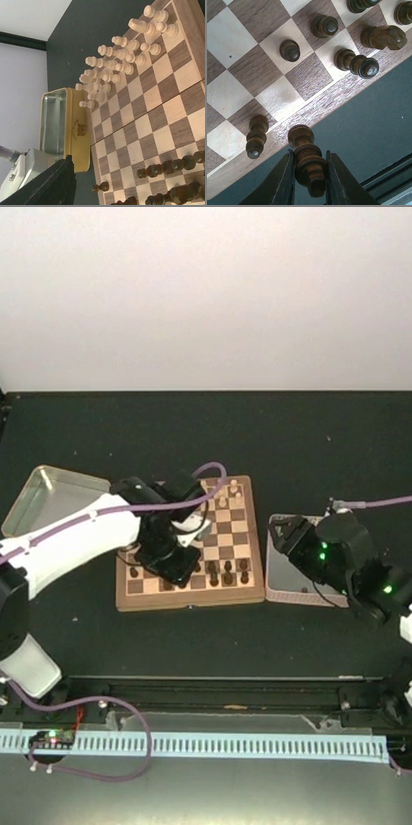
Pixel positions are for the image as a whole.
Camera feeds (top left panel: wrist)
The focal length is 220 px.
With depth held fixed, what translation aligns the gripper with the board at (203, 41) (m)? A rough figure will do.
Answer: right: 0.07m, up: 0.02m
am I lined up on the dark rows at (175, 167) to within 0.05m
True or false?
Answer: false
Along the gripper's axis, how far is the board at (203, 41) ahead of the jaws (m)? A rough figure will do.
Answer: 0.17m
